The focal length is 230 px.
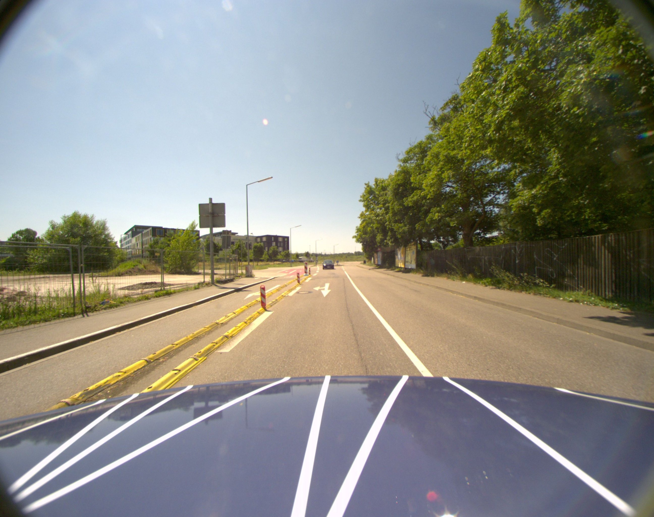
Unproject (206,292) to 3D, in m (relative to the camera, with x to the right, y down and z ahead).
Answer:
(-6.27, 1.60, 11.78)

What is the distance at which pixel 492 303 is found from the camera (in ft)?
25.5

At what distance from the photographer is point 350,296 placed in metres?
9.86

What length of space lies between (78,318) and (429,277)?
17.7 m

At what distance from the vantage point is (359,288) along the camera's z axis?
12.7m

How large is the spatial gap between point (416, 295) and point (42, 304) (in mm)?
12351

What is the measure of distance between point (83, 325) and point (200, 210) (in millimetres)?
9069

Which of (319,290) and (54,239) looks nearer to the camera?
(319,290)

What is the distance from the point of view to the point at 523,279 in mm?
9475

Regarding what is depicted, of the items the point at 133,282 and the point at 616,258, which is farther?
the point at 133,282

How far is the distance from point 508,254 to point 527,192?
5.24 meters

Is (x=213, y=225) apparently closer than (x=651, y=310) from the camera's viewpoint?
No

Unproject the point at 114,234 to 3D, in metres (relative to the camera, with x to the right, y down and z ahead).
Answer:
(-33.93, -4.26, 36.46)

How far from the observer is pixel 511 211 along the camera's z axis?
8840 millimetres

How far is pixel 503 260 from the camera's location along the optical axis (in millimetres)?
10574

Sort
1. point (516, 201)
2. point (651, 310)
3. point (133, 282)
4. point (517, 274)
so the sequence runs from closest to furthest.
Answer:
point (651, 310) < point (516, 201) < point (517, 274) < point (133, 282)

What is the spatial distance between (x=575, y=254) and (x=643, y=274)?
1.69 m

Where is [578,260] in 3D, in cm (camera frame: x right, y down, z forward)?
(798, -2, 732)

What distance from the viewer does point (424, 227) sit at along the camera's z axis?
48.9ft

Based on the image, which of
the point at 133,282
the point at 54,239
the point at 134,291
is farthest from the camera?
the point at 54,239

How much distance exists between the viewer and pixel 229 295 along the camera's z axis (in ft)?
36.7

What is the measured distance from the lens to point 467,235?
15.0 metres

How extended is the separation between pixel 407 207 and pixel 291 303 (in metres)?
13.0
